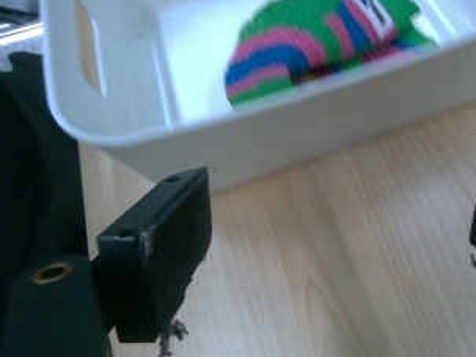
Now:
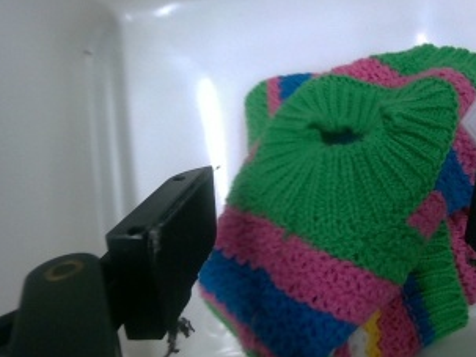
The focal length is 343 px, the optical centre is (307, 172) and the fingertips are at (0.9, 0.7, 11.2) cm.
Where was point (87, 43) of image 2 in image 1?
[140, 29]
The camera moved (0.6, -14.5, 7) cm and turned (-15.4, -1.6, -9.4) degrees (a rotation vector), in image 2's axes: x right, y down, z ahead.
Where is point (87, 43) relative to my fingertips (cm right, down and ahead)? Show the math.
Match in image 1: (140, 29)
Lens distortion: small
Corrected for the turn = (140, 29) rotated by (15.4, 1.6, 9.4) degrees = (161, -124)
Shift in y = -124 − 43 = -167 px
Pixels from centre = -124 − 172 = -296 px
Depth = (focal length × move down − pixels from centre × move ahead) / shift = (343 × (-14.5) − (-296) × 7) / (-167) = (-4973.5 − (-2072)) / (-167) = -2901.5 / (-167) = 17.4 cm
Right of the camera ≈ -11.3 cm
Down from the camera ≈ -6.6 cm
Offset = (right, down, depth) − fingertips = (-11.3, -6.6, 17.4) − (0.9, 0.7, 11.2) = (-12.2, -7.3, 6.2) cm
Between the fingers? no
